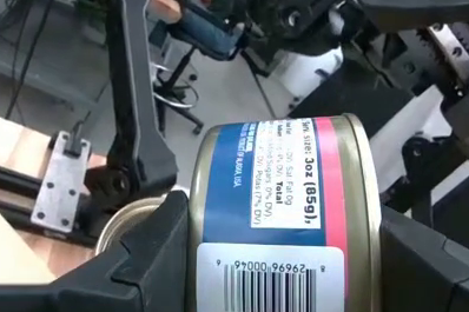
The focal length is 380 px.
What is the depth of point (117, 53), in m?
0.455
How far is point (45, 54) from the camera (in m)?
2.113
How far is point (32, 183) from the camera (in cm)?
50.5
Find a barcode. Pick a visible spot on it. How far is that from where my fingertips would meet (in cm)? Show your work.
Where the fingertips would meet: pixel (266, 212), depth: about 11.0 cm
Barcode: pixel (276, 293), depth: about 8.2 cm
Ahead = object depth - fingertip depth = 8.2 - 11.0 = -2.8 cm
Right of the fingertips: about 0.0 cm
Down from the fingertips: about 1.3 cm
Total distance = sqrt(ahead^2 + right^2 + down^2) = sqrt((-2.8)^2 + 0.0^2 + 1.3^2) = 3.1 cm
